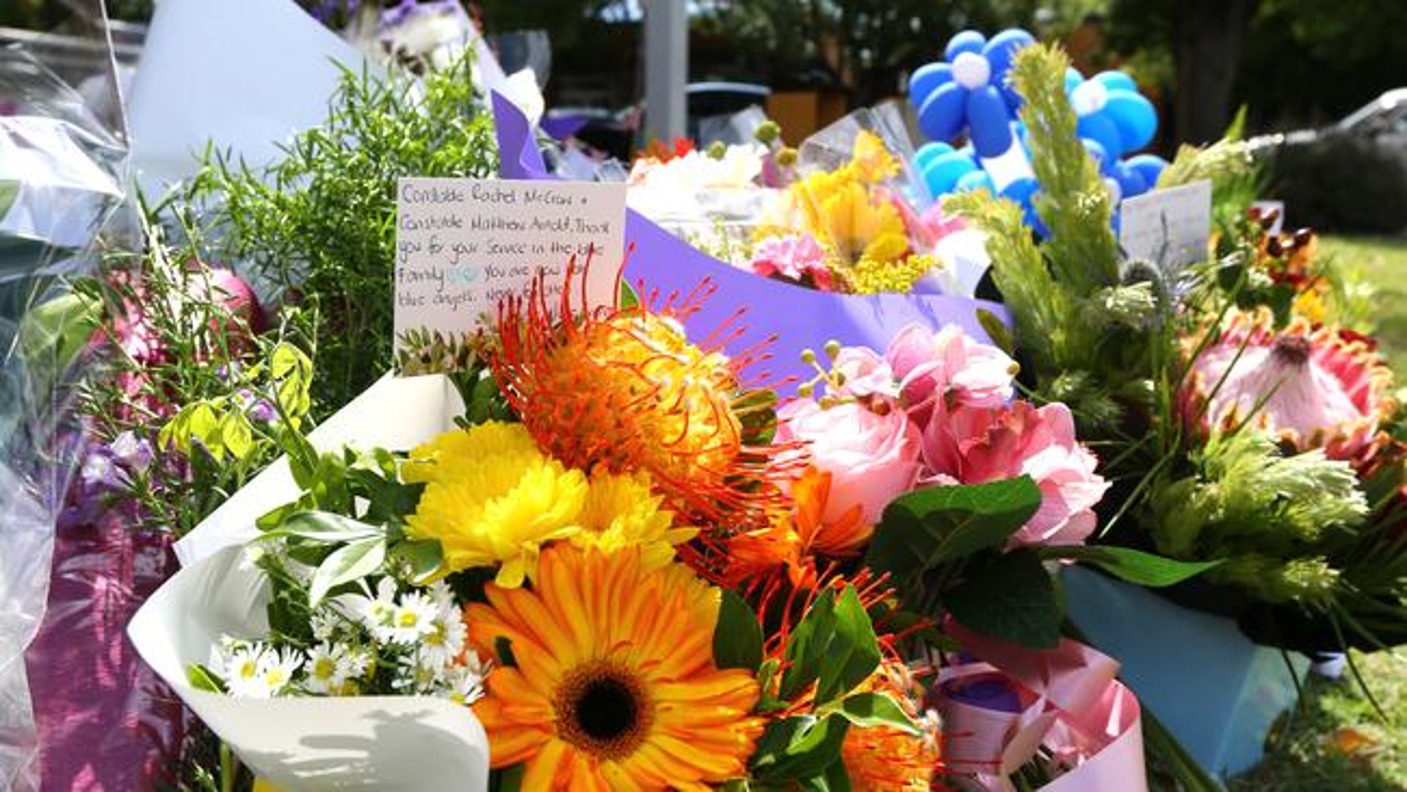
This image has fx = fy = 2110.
i need the depth for the white card with writing at (498, 247)
Measure in centimetres.
83.4 cm
What distance is the orange spiky flower at (643, 403) from the camera at, in centimetres?
77.3 cm
Is point (418, 568) in front of the green foliage at (1070, 271), as seen from the camera? (Y/N)
Y
Does the camera see point (1087, 213) at a greater distance than point (763, 474)? (Y/N)
Y
